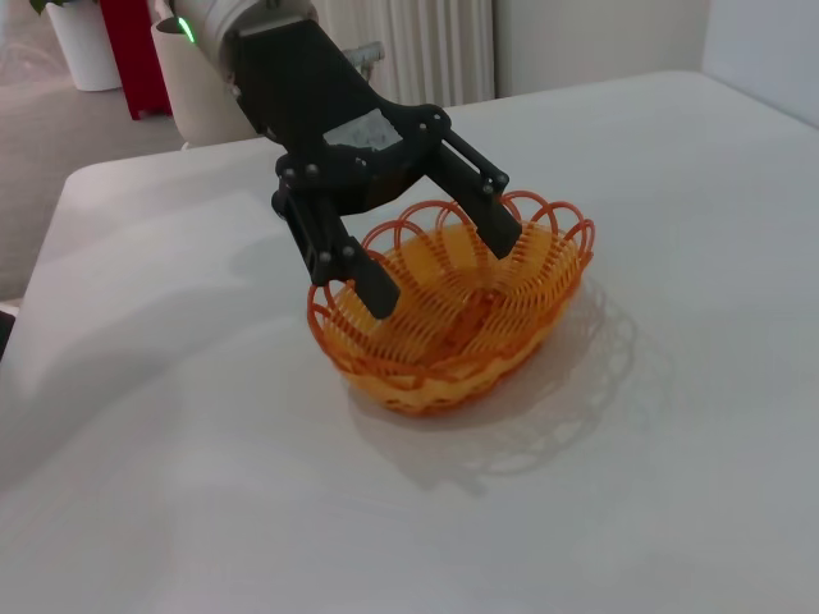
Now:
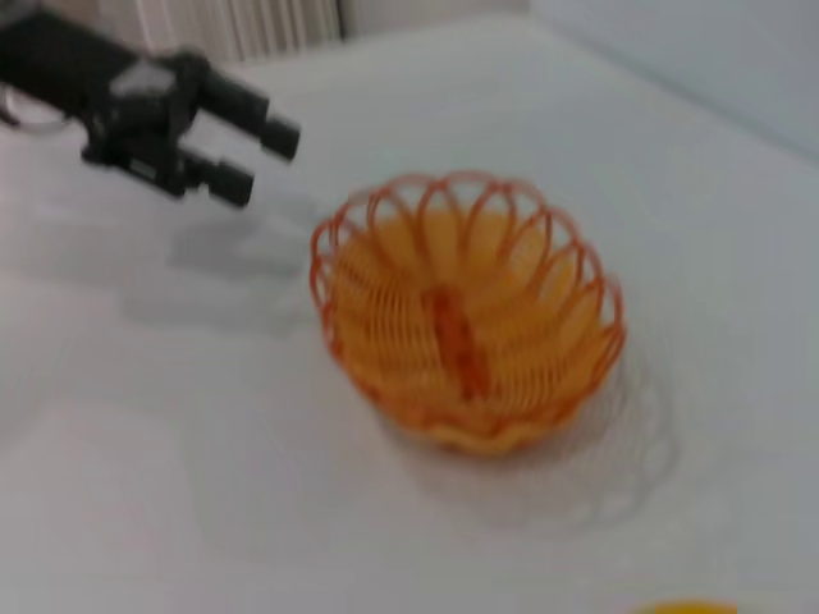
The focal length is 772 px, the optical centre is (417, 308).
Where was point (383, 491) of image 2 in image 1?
[563, 494]
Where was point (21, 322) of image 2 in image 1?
[232, 323]
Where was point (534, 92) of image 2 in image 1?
[706, 150]
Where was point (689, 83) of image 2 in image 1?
out of view
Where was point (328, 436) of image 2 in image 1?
[508, 441]
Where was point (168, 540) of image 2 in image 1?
[363, 514]
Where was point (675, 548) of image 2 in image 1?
out of view
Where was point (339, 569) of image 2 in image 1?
[522, 558]
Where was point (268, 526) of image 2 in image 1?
[453, 512]
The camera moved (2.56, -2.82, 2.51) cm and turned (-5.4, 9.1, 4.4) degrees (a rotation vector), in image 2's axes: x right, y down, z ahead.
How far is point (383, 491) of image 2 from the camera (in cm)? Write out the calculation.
In image 1: (563, 494)
Lens distortion: small
With the camera's turn undone = (563, 494) rotated by (5.4, -9.1, -4.4) degrees = (448, 409)
Disparity in y = 409 - 491 = -82 px
Pixels from centre = 409 - 308 = 101 px
Depth = (focal length * move down - pixels from centre * move ahead) / disparity = (772 * (-2.82) - 101 * 2.51) / (-82) = (-2177.04 - 253.51) / (-82) = -2430.55 / (-82) = 29.6 cm
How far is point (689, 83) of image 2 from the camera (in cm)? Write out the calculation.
In image 1: out of view, so can't triangulate
Depth by eye: about 55.7 cm
